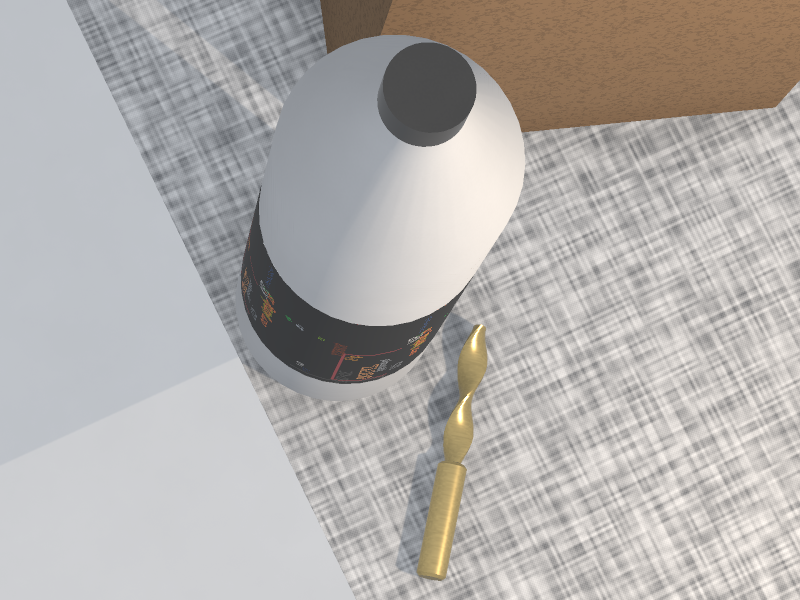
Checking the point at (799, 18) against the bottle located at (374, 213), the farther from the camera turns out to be the point at (799, 18).
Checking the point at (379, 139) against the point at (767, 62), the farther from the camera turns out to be the point at (767, 62).
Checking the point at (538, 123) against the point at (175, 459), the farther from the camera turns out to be the point at (175, 459).
